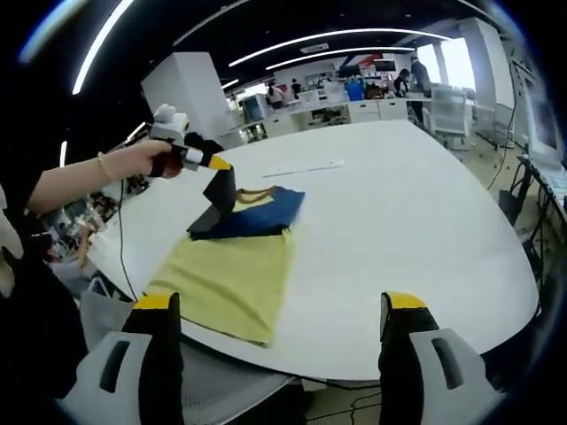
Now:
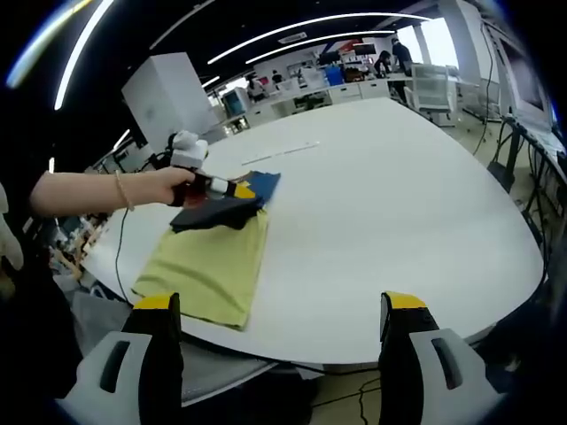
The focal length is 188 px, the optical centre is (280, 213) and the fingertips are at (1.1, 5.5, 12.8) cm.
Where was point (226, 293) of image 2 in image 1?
[250, 309]
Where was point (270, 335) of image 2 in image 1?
[296, 353]
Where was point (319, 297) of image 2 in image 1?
[343, 320]
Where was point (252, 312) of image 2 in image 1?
[278, 330]
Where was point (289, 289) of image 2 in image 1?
[315, 310]
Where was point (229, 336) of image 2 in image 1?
[254, 352]
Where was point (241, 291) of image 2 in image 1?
[266, 309]
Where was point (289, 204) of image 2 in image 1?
[315, 225]
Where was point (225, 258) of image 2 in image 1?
[249, 274]
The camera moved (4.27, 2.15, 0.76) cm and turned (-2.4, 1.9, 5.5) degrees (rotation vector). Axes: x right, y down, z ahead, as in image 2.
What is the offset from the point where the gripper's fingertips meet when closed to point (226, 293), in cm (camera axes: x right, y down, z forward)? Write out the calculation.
Match in image 1: (250, 309)
Lens distortion: too large to triangulate
Estimated depth ≈ 26.1 cm
Right of the camera ≈ -8.2 cm
Down from the camera ≈ 12.3 cm
From the fingertips = (right, down, depth) − fingertips = (-8.2, 12.3, 26.1) − (1.1, 5.5, 12.8) = (-9.3, 6.8, 13.3) cm
If I closed now, would that point be between the fingertips? no
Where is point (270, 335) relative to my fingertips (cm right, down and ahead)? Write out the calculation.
Match in image 1: (296, 353)
Lens distortion: too large to triangulate
Estimated depth ≈ 19.7 cm
Right of the camera ≈ -1.2 cm
Down from the camera ≈ 15.0 cm
From the fingertips = (right, down, depth) − fingertips = (-1.2, 15.0, 19.7) − (1.1, 5.5, 12.8) = (-2.3, 9.5, 6.9) cm
If I closed now, would that point be between the fingertips? no
